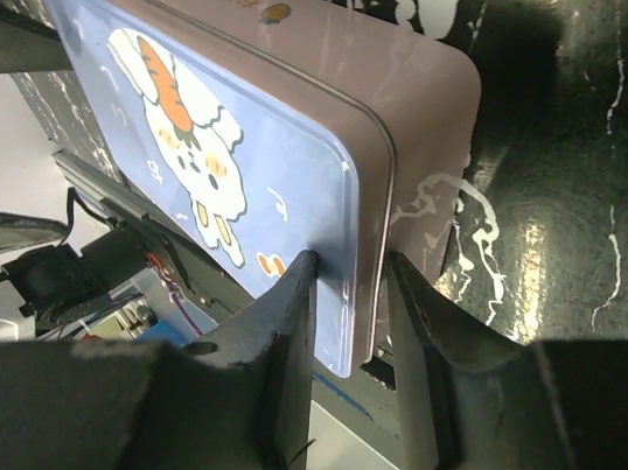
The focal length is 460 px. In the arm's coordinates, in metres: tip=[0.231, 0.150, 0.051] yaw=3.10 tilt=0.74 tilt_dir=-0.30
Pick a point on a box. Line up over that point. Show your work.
Box: pixel (287, 121)
Going straight down, the gripper lands at: (434, 192)
Gap right in the picture ≈ -0.010 m
Gap up in the picture ≈ 0.054 m
Picture right, in the arm's axes = (cos(yaw), sin(yaw)) = (cos(3.10), sin(3.10)) = (-0.999, 0.042)
Picture up, in the arm's axes = (-sin(yaw), cos(yaw)) = (-0.042, -0.999)
Move = gap right · picture right + gap up · picture up = -0.010 · (-0.999, 0.042) + 0.054 · (-0.042, -0.999) = (0.008, -0.054) m
Target = tip + move = (0.231, 0.150) + (0.008, -0.054) = (0.239, 0.096) m
Length of the move = √(0.008² + (-0.054)²) = 0.055 m
Lined up before the move (within 0.02 m)? 0.055 ≥ 0.02, so no
